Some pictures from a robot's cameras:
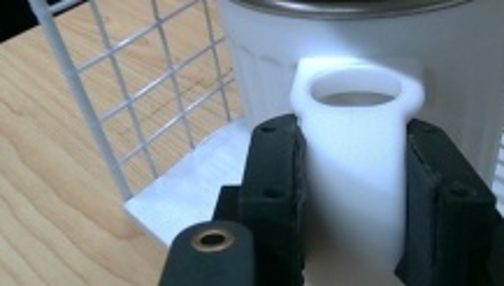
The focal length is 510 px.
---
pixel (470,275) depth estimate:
2.9 inches
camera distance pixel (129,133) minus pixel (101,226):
1.8 inches
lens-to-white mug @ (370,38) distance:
3.8 inches
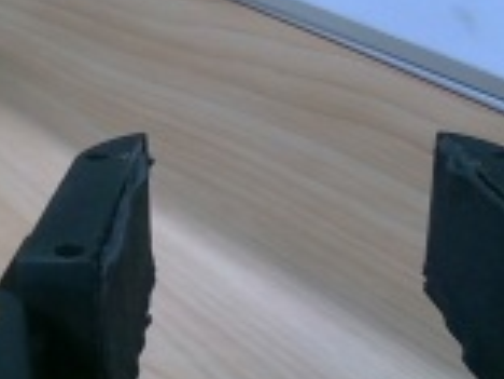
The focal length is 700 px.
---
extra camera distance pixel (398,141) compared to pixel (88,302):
6.8 inches
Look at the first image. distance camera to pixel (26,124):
12.5 inches
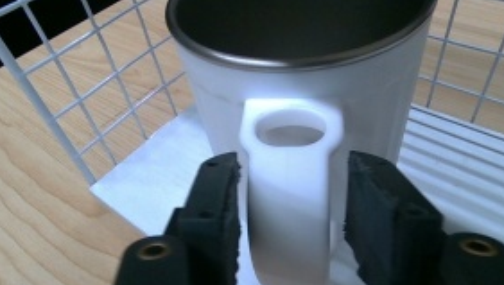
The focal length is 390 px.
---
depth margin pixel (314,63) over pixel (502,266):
1.2 inches
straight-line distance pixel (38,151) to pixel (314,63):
9.6 inches
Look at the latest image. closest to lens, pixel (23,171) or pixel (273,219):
pixel (273,219)
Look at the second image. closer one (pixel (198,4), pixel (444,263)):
pixel (444,263)
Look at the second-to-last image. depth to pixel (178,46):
11.1 inches
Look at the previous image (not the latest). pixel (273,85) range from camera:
10.5 inches
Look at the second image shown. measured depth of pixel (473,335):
3.6 inches
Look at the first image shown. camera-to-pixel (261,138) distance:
3.5 inches
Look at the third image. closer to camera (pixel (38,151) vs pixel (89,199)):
pixel (89,199)
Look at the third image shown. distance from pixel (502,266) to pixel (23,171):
10.9 inches
